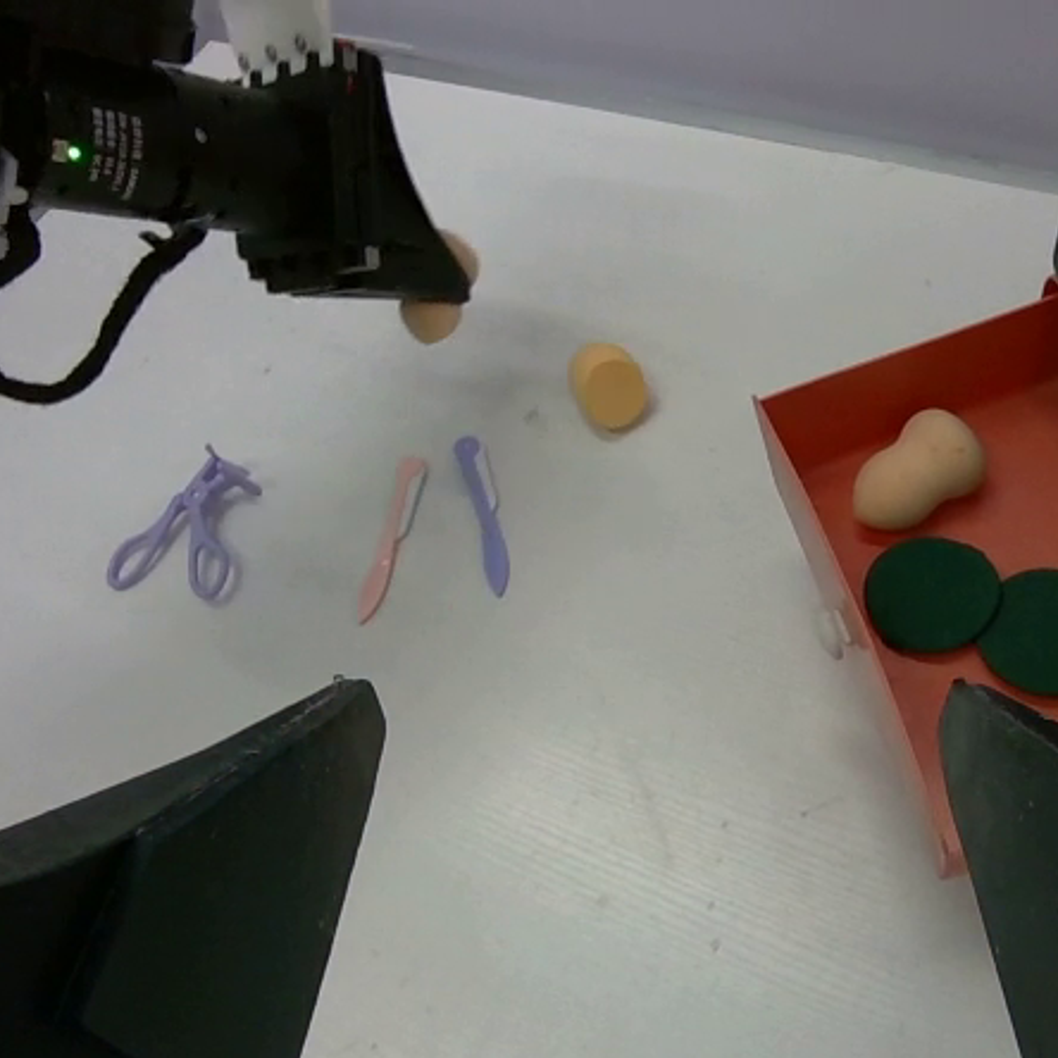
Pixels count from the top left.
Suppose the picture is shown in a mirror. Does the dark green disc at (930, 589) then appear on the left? yes
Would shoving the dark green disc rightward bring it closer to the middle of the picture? no
